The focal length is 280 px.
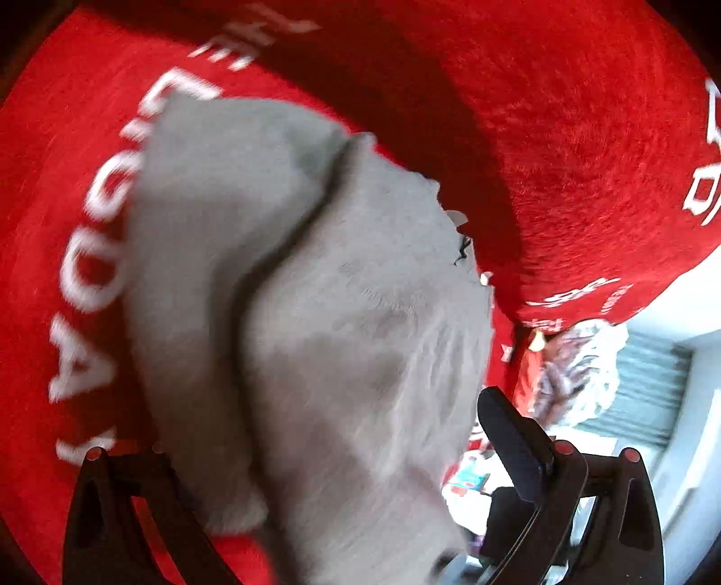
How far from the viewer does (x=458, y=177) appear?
23.0 cm

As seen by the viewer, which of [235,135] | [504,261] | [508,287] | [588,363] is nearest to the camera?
[235,135]

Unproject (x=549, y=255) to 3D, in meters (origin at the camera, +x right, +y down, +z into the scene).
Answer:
(0.277, -0.070, 0.333)

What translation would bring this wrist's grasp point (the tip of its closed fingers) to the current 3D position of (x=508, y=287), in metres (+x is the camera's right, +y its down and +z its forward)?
(0.312, -0.069, 0.394)

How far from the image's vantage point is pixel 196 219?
100 millimetres

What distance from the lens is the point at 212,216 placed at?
0.105m

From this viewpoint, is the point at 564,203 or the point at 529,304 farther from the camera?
the point at 529,304

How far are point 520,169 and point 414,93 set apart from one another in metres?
0.114

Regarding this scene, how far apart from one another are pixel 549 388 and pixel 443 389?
1.009 meters

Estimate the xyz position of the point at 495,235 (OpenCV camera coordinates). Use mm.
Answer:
(177, -90, 323)

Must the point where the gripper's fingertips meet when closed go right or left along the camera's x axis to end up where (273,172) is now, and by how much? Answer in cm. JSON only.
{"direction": "left", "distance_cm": 4.4}

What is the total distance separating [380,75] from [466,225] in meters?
0.232

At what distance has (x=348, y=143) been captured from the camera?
15.6cm

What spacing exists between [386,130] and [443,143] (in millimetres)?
46

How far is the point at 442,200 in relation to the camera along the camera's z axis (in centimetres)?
28.3

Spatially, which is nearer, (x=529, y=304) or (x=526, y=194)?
(x=526, y=194)

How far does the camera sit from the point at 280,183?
0.129m

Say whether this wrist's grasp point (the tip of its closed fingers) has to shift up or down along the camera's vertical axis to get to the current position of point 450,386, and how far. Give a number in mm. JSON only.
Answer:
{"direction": "down", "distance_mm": 58}

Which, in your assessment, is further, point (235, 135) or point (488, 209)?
point (488, 209)

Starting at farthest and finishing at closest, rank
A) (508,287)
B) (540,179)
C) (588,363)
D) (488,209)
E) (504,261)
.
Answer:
(588,363), (508,287), (504,261), (488,209), (540,179)

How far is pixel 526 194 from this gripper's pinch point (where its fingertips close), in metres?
0.232

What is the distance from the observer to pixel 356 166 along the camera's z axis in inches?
6.11

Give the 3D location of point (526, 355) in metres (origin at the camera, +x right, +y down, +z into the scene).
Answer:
(0.625, 0.195, 0.896)

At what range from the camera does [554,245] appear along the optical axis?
0.989 feet

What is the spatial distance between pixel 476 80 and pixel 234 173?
0.150m

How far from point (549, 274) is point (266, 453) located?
1.572 ft

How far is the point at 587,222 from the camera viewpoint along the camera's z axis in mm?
230
